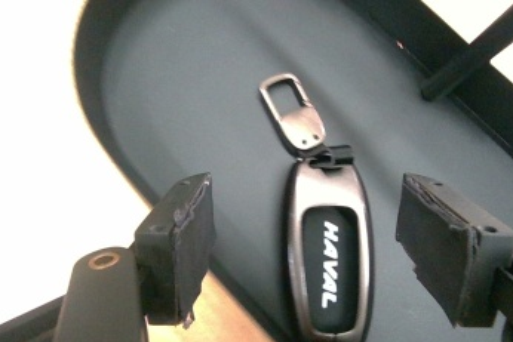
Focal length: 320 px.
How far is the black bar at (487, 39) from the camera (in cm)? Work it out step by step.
Real span ≈ 1.0 cm
Opposite edges: (482, 32), (498, 52)
Apparent span = √((498 - 482)² + (52 - 32)²) = 26 px
Distance = focal length × real span / apparent span = 320 × 1.0 / 26 = 12.3 cm
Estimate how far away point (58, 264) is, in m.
0.149
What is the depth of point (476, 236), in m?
0.066
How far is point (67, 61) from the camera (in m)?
0.169
